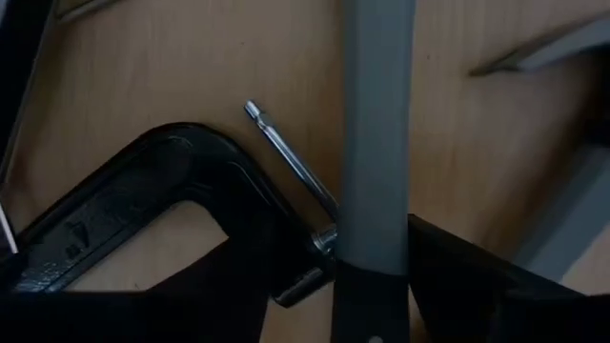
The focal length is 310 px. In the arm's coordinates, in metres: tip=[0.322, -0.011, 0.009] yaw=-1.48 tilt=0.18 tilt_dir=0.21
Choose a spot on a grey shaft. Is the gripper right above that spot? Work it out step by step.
Grey shaft: pixel (372, 237)
Where the gripper would land: (335, 228)
Offset right in the image ≈ 0.009 m
Offset up in the image ≈ 0.004 m
Image right, in the arm's axes = (cos(yaw), sin(yaw)) = (cos(-1.48), sin(-1.48)) = (0.091, -0.996)
Image up, in the arm's axes = (-sin(yaw), cos(yaw)) = (0.996, 0.091)
Move = offset right · image right + offset up · image up = 0.009 · (0.091, -0.996) + 0.004 · (0.996, 0.091) = (0.005, -0.009) m
Target = tip + move = (0.322, -0.011) + (0.005, -0.009) = (0.327, -0.020) m
Distance to move = √(0.005² + (-0.009)²) = 0.010 m
Lined up (within 0.02 m)? 0.010 < 0.02, so yes
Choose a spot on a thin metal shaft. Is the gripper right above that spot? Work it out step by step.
Thin metal shaft: pixel (315, 185)
Where the gripper would land: (335, 228)
Offset right in the image ≈ -0.008 m
Offset up in the image ≈ 0.014 m
Image right, in the arm's axes = (cos(yaw), sin(yaw)) = (cos(-1.48), sin(-1.48)) = (0.091, -0.996)
Image up, in the arm's axes = (-sin(yaw), cos(yaw)) = (0.996, 0.091)
Move = offset right · image right + offset up · image up = -0.008 · (0.091, -0.996) + 0.014 · (0.996, 0.091) = (0.013, 0.009) m
Target = tip + move = (0.322, -0.011) + (0.013, 0.009) = (0.335, -0.002) m
Distance to move = √(0.013² + 0.009²) = 0.016 m
Lined up (within 0.02 m)? 0.016 < 0.02, so yes
